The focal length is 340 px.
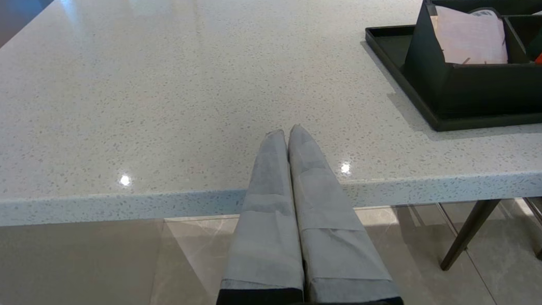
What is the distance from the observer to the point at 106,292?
2.513 feet

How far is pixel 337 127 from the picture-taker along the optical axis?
38.5cm

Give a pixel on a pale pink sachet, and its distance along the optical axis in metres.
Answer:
(470, 39), 0.381 metres

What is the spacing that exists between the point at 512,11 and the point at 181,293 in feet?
3.683

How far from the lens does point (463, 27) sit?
15.20 inches

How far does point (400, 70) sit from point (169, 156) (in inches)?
12.40

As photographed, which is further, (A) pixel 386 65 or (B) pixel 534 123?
(A) pixel 386 65

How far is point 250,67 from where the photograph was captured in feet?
1.585

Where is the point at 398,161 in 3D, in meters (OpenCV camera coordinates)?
(0.128, 0.009, 0.346)

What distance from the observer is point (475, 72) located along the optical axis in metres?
0.363

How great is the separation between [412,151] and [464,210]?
1191mm

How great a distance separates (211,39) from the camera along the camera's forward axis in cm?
55.1

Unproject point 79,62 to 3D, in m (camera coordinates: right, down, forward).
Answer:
(-0.286, -0.134, 0.487)

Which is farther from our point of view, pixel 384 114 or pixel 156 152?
pixel 384 114

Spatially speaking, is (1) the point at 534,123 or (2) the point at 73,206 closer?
(2) the point at 73,206

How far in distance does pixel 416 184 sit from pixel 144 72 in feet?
1.232

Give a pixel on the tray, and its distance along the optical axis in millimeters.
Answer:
(390,57), 479 millimeters

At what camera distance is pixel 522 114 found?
1.246ft

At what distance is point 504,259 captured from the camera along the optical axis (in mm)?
1199
